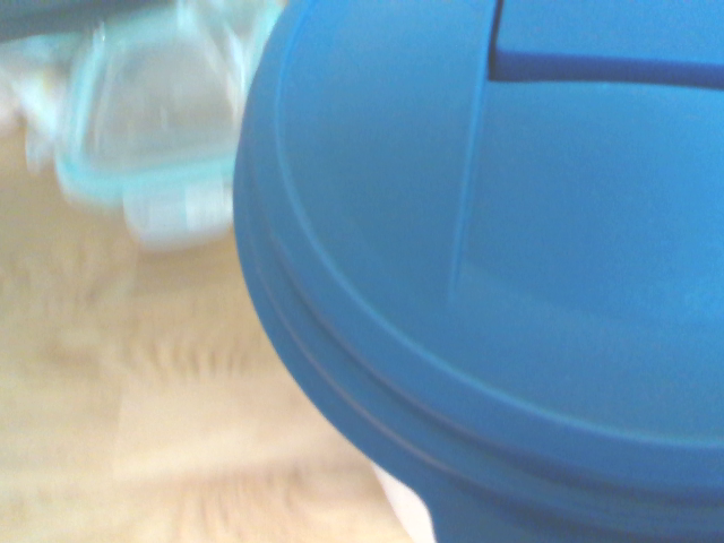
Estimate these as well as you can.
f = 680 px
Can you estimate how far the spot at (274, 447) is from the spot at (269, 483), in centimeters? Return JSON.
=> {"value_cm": 1.5}
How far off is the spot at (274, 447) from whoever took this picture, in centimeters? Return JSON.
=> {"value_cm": 28.7}
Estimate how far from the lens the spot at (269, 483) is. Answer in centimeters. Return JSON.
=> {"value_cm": 28.0}
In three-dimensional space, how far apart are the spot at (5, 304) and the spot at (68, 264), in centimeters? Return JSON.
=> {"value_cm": 3.5}
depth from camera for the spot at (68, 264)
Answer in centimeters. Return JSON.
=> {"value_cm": 34.4}
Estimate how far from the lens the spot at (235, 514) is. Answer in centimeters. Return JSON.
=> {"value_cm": 27.5}
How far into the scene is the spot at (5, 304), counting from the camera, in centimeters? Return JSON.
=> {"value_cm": 33.6}
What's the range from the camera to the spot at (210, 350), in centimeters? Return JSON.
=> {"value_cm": 31.2}
